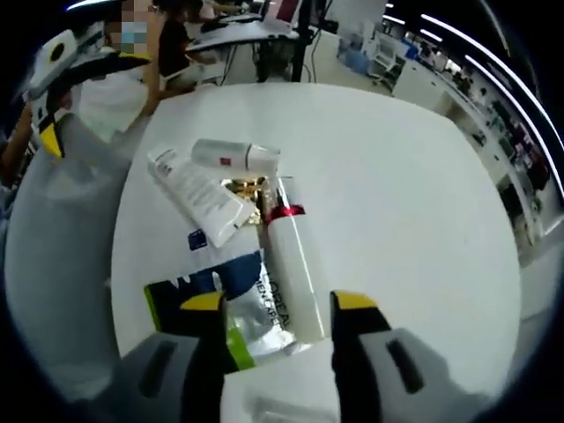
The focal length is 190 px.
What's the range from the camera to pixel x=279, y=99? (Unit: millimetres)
341mm
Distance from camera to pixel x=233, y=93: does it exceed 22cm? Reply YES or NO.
YES
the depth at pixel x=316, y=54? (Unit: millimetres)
1449mm
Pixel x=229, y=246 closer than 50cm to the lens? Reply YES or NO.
YES
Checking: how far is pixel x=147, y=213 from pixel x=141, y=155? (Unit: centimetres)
13cm
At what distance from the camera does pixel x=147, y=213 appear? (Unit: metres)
0.20m
